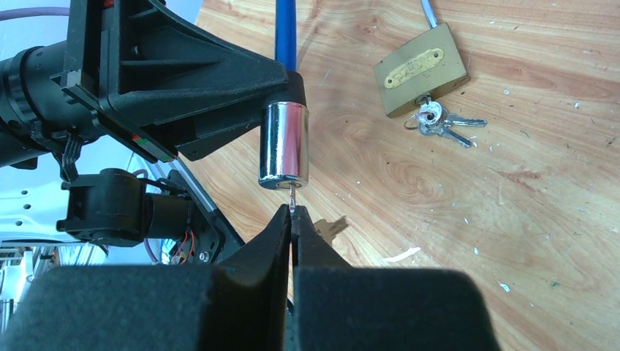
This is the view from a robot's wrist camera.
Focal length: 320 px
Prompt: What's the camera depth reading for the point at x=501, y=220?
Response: 20.5 centimeters

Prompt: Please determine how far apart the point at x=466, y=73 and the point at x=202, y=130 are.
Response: 18.4 centimeters

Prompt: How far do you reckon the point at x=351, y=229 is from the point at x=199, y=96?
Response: 18.2 centimeters

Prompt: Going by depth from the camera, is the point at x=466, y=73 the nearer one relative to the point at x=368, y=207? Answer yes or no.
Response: yes

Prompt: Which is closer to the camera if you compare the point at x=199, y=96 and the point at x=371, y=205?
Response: the point at x=199, y=96

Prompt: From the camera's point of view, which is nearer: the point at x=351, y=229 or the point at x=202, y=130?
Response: the point at x=202, y=130

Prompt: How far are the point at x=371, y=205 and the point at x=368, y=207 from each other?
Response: 0.4 centimeters

